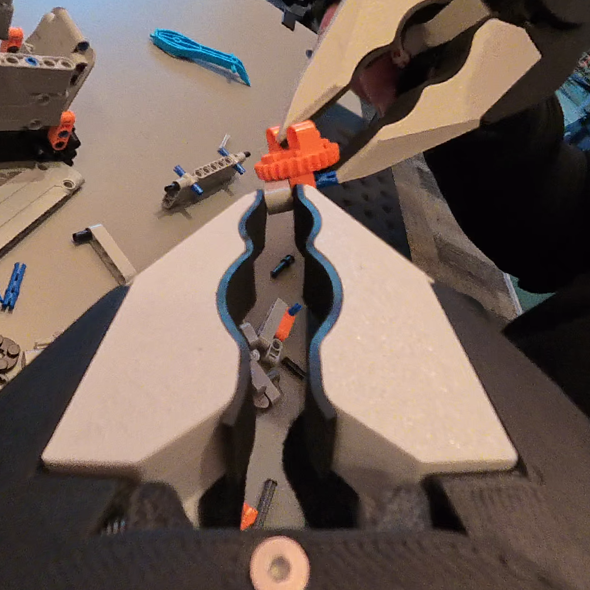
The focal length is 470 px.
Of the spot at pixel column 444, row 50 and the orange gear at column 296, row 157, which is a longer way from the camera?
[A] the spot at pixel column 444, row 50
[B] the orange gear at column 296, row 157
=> A
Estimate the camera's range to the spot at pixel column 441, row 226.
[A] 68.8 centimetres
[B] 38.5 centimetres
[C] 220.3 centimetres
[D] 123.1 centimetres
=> C
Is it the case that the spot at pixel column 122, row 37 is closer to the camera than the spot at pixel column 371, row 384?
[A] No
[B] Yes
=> A
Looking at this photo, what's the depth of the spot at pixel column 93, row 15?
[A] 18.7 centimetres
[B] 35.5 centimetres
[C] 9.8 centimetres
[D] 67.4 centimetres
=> B
